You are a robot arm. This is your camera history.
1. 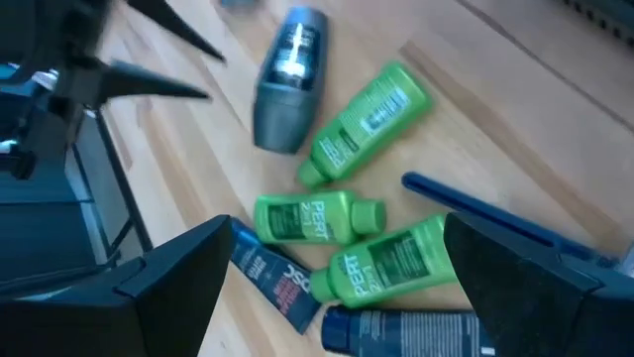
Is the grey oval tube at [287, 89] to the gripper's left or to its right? Left
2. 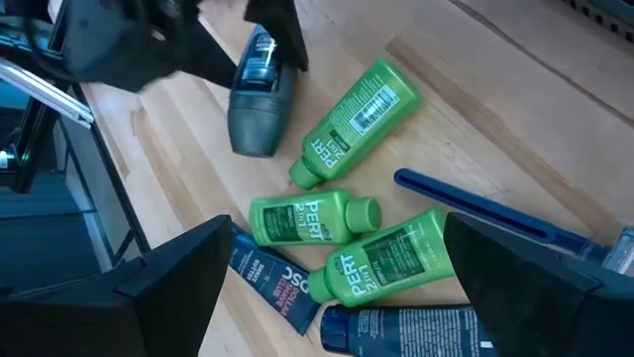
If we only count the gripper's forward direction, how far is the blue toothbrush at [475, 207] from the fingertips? 2.5 inches
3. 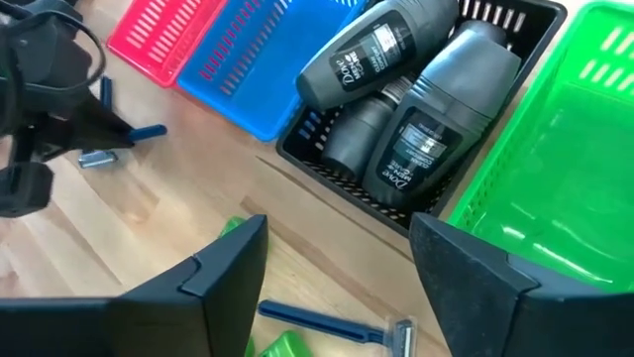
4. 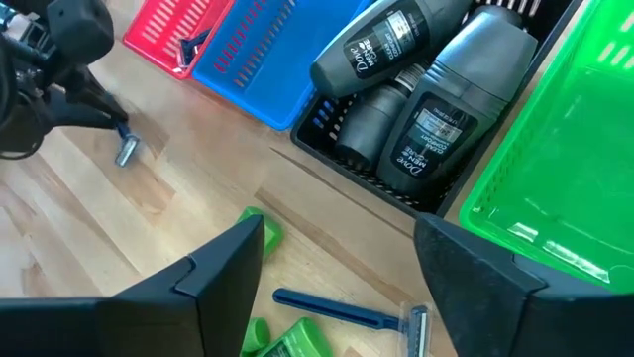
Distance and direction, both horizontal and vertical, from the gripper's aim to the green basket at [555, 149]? Right: 5.7 inches; up: 0.0 inches
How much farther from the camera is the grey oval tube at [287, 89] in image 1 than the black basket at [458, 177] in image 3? 1.9 inches
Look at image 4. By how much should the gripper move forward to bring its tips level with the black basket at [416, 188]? 3.6 inches
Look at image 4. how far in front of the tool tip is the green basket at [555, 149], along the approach 4.2 inches
